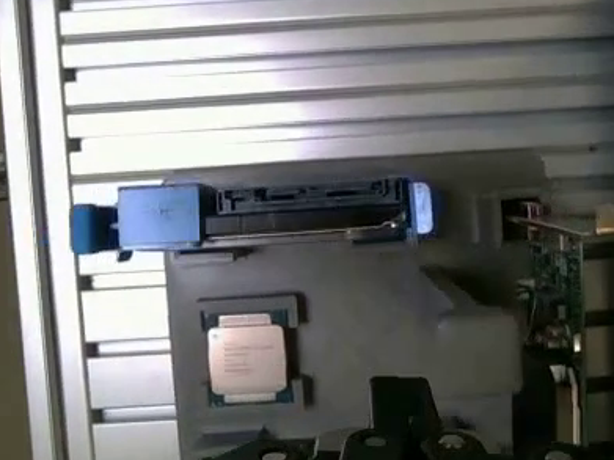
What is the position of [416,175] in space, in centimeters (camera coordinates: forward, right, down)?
(34.4, 6.2, -3.1)

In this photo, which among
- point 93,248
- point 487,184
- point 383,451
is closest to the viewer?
point 383,451

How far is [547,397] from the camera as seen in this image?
27.7cm

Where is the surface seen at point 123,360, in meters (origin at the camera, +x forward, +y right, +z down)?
(0.361, -0.104, 0.074)

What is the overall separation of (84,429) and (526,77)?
0.32 metres

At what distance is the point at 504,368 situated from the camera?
205 mm

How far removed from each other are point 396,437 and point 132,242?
0.11m

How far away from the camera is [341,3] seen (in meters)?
0.34

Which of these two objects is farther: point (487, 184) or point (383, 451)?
point (487, 184)

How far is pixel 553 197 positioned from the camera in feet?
1.13

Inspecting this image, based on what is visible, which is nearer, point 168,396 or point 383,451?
point 383,451

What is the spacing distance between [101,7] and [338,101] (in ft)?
0.47

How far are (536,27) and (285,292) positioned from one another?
0.669ft

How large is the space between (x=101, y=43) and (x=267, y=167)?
116mm

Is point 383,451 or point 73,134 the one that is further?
point 73,134

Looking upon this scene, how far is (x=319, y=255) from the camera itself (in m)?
0.34

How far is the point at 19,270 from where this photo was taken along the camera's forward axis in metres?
0.36

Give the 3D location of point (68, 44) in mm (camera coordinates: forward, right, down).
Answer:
(353, -133, -104)

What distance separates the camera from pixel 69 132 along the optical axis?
1.168 feet

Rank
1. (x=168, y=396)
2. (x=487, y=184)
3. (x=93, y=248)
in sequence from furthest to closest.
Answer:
(x=168, y=396), (x=487, y=184), (x=93, y=248)

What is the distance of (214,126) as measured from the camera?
35.2cm

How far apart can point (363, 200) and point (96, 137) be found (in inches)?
8.51

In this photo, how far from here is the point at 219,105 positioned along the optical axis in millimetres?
351
